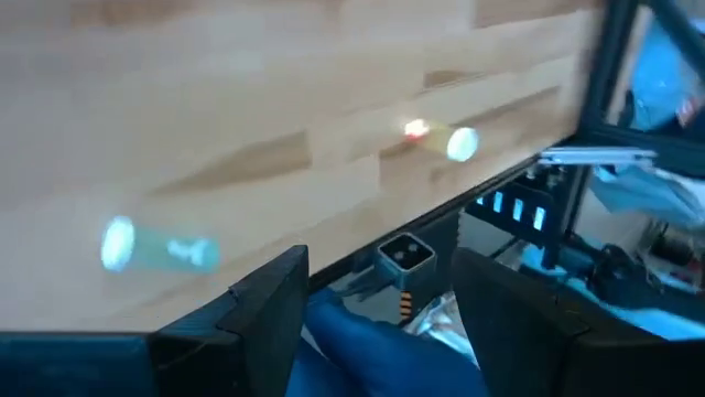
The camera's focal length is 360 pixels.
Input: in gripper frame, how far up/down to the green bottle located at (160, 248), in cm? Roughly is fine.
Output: Down by 5 cm.
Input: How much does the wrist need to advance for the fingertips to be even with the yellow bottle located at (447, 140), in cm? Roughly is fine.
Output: Roughly 19 cm.
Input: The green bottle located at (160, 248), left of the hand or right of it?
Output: Left.
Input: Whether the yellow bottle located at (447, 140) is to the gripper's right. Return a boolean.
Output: True
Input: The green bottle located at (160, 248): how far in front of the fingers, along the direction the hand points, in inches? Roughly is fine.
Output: Roughly 4 in.
